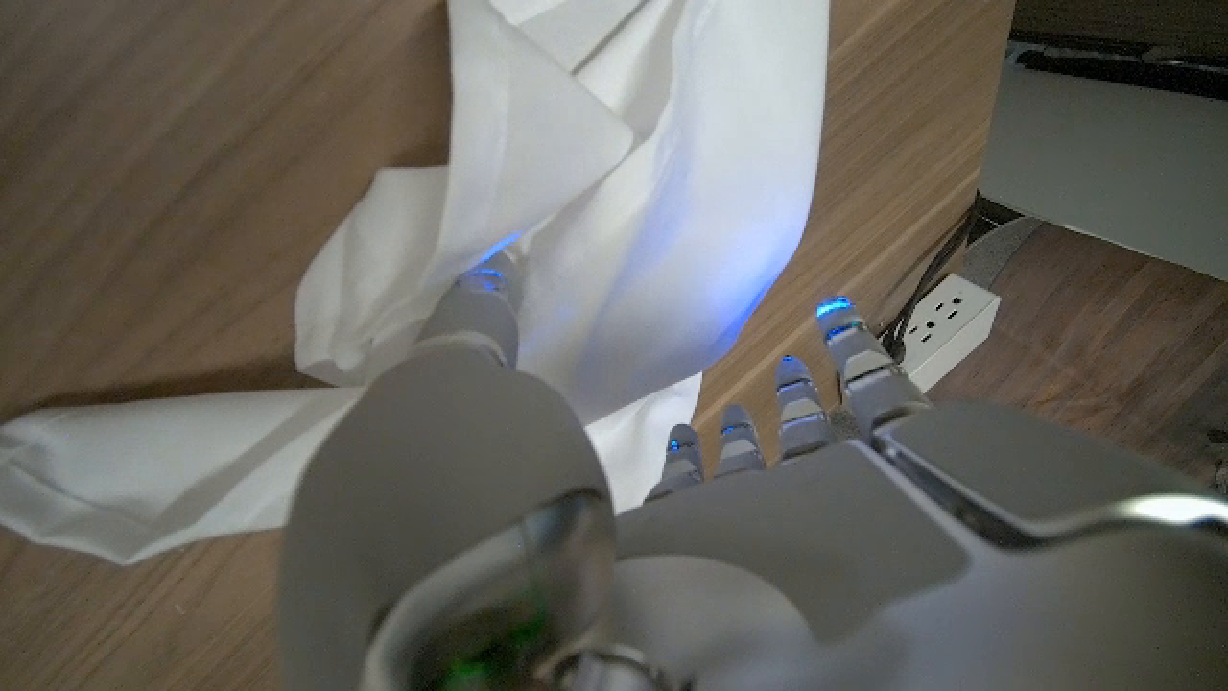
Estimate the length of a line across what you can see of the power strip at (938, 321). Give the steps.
Actual span ≈ 6.9 cm
Edges: (919, 302), (969, 353)
Span in pixels = sqrt((969 - 919)^2 + (353 - 302)^2) = 71 px
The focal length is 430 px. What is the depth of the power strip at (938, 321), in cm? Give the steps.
Distance = focal length * actual span / span in pixels = 430 * 6.9 / 71 = 41.8 cm
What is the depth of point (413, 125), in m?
0.14
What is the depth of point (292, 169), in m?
0.14
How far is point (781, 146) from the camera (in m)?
0.16
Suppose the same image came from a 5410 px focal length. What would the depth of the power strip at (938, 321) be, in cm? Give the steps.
Distance = focal length * actual span / span in pixels = 5410 * 6.9 / 71 = 525.8 cm
